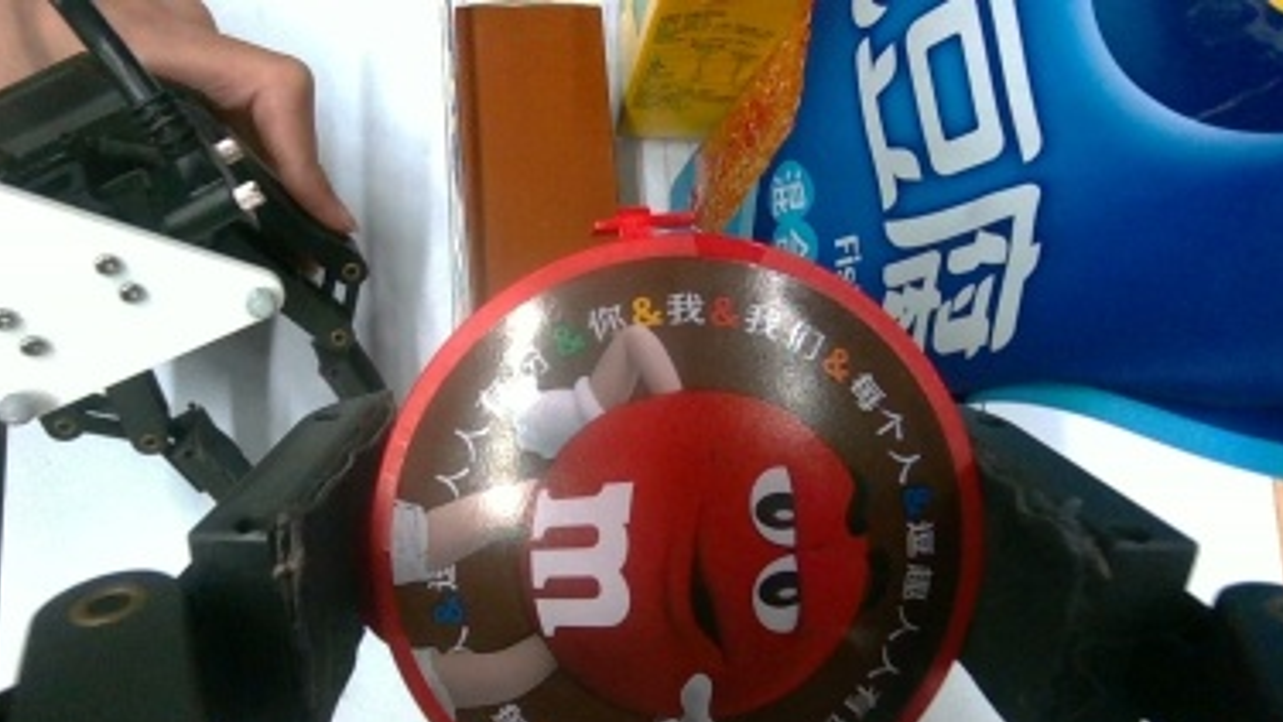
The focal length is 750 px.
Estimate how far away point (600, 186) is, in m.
0.235
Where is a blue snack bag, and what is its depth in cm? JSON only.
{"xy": [1045, 189], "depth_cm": 13.3}
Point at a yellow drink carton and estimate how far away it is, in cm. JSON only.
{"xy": [692, 59], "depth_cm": 24.4}
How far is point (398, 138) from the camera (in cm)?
29.2
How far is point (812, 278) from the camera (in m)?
0.078
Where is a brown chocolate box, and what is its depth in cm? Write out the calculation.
Pixel: (538, 138)
Edge pixels: (464, 157), (611, 147)
Span in the image = sqrt((611 - 464)^2 + (157 - 147)^2) = 147 px
True span: about 4.7 cm
Depth = focal length * true span / span in the image = 750 * 4.7 / 147 = 24.0 cm
